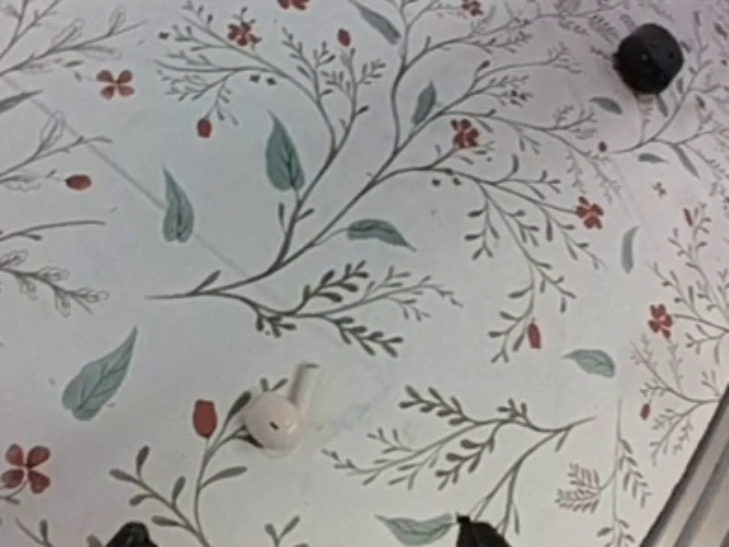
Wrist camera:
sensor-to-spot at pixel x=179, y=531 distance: 6.5 inches.
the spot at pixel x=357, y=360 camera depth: 8.2 inches.
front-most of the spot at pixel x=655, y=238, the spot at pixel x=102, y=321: The spot at pixel x=102, y=321.
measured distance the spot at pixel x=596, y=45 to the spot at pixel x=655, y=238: 5.0 inches.
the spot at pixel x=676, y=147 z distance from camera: 13.8 inches.
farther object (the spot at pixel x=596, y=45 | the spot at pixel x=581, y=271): The spot at pixel x=596, y=45.
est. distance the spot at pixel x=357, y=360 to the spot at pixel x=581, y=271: 4.8 inches.
